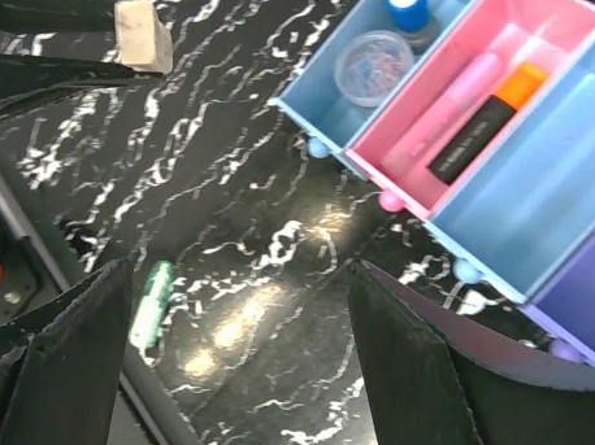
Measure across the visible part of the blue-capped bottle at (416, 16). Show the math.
Actual size ≈ 2.7 cm
Edge pixels: (396, 24), (429, 11)
Size in pixels = √((429 − 396)² + (24 − 11)²) = 35 px
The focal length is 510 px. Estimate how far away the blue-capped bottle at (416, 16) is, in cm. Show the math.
Distance from the camera = focal length × actual size / size in pixels = 510 × 2.7 / 35 = 39.3 cm
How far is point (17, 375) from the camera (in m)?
0.075
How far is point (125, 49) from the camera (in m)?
0.165
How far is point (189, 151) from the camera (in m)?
0.519
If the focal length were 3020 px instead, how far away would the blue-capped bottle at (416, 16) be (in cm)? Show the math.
Distance from the camera = focal length × actual size / size in pixels = 3020 × 2.7 / 35 = 233.0 cm
